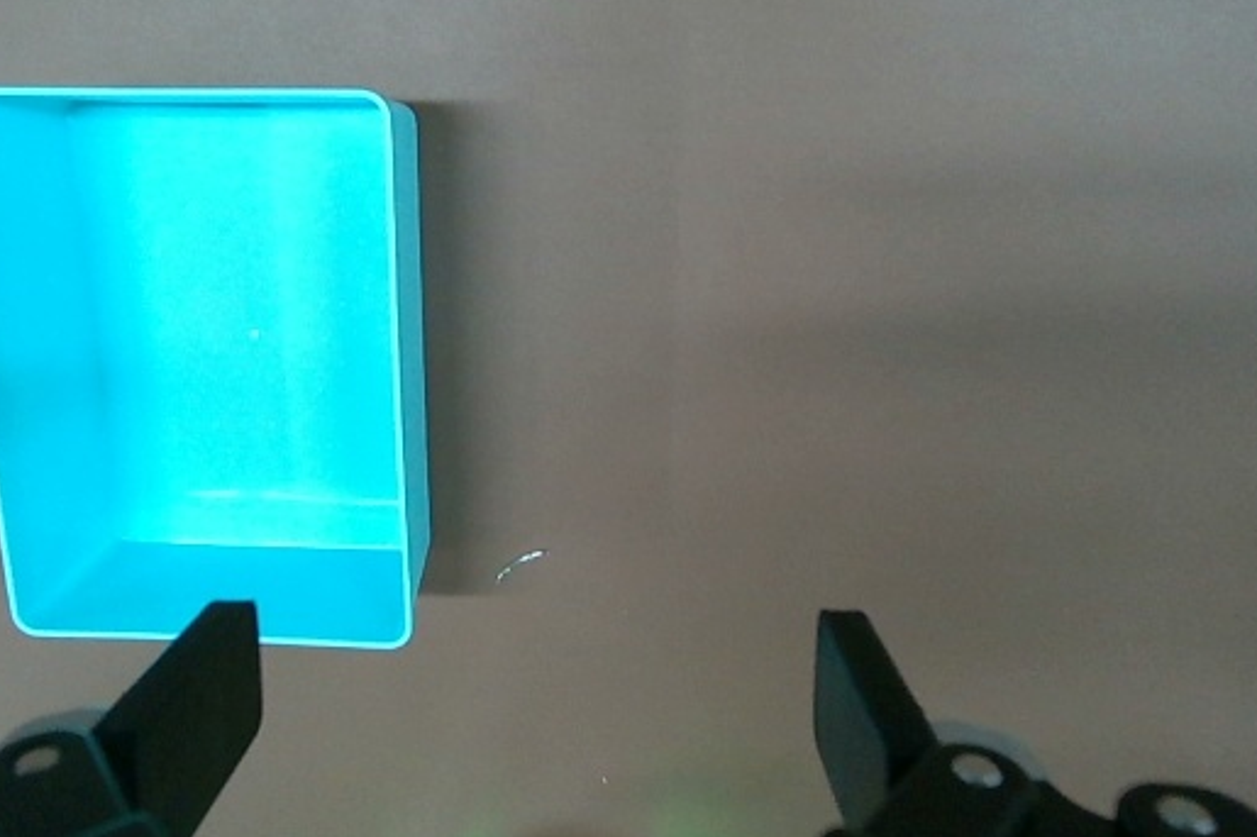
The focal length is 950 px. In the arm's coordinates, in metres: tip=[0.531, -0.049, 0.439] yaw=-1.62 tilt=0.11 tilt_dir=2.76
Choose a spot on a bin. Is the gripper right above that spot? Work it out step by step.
Bin: at (408, 345)
Spot straight below the gripper: (607, 270)
Error right in the picture ~ -0.117 m
Error up in the picture ~ -0.037 m
Picture right, in the arm's axes = (cos(yaw), sin(yaw)) = (cos(-1.62), sin(-1.62)) = (-0.049, -0.999)
Picture up, in the arm's axes = (-sin(yaw), cos(yaw)) = (0.999, -0.049)
Move = error right * picture right + error up * picture up = -0.117 * (-0.049, -0.999) + (-0.037) * (0.999, -0.049) = (-0.031, 0.119) m
Goal = tip + move = (0.531, -0.049) + (-0.031, 0.119) = (0.500, 0.070) m
Length of the move = sqrt((-0.031)**2 + 0.119**2) = 0.123 m
Lined up (within 0.02 m)? 0.123 >= 0.02, so no
